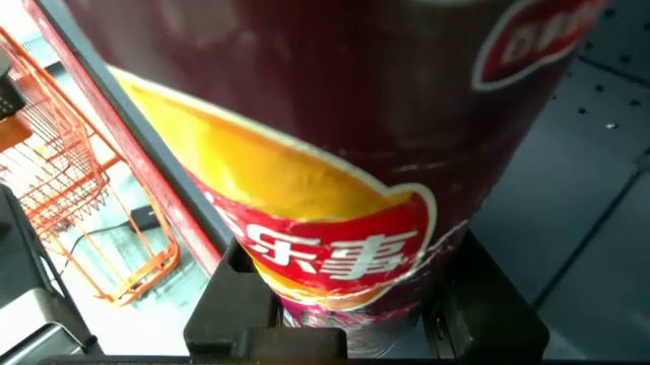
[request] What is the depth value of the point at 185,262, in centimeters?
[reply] The camera is 134cm from the point at 185,262.
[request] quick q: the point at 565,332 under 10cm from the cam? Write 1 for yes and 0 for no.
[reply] 0
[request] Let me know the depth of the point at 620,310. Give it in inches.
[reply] The camera is 9in from the point at 620,310.
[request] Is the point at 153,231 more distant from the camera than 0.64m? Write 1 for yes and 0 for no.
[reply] 1
